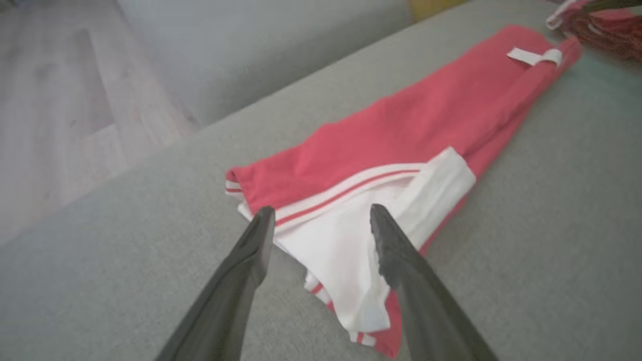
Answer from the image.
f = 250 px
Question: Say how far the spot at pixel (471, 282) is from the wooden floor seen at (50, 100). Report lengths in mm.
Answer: Around 1627 mm.

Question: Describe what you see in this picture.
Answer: Two dark gripper fingers reach over a grey surface where a crumpled red and white cloth lies, with another bit of fabric at the top right and pale wood-look flooring at the top left.

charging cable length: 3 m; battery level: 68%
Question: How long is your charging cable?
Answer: 3 m

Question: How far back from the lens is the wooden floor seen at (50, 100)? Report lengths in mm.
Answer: I'd say 1019 mm.

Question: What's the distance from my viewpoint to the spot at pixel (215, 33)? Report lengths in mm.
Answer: Roughly 466 mm from the viewpoint.

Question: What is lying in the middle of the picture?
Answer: It is a rumpled piece of red and white fabric, possibly a garment.

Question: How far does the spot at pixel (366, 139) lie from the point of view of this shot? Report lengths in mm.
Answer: 206 mm.

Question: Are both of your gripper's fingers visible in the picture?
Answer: Yes, both of my gripper's fingers are visible.

